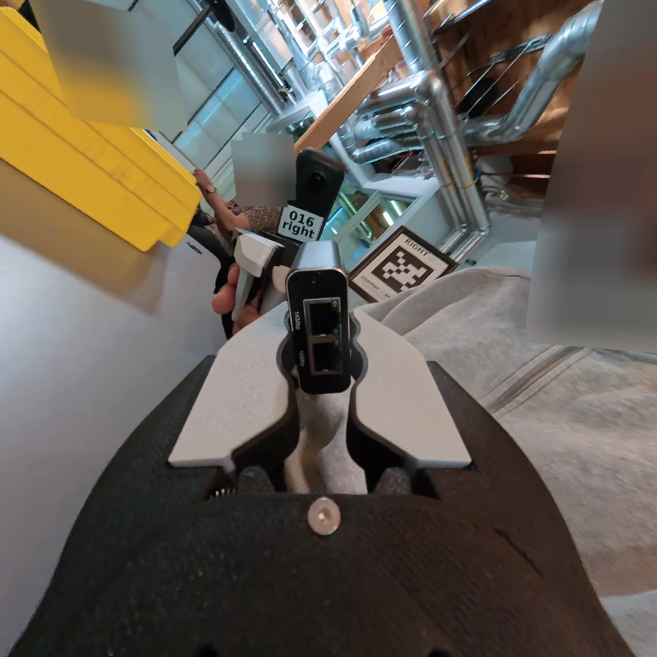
**how far between the spot at pixel (74, 461) and the spot at pixel (495, 140)
Use centimetres. Number only.**
310.7

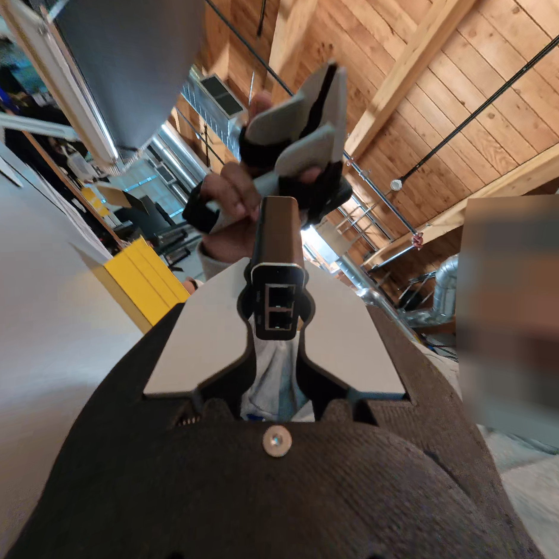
**how far between the spot at pixel (415, 86) and the spot at pixel (154, 414)
Use centimetres. Number only.**
298.3

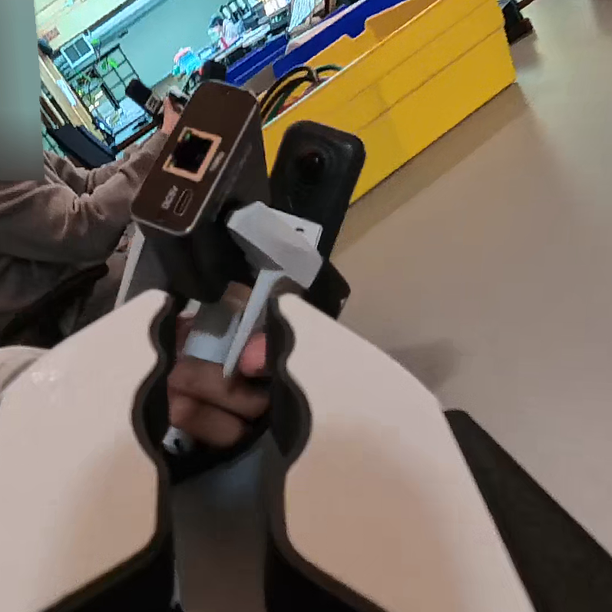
**how far between the spot at pixel (18, 516) and the spot at pixel (391, 464)
Use centimetres. Number only.**
4.9

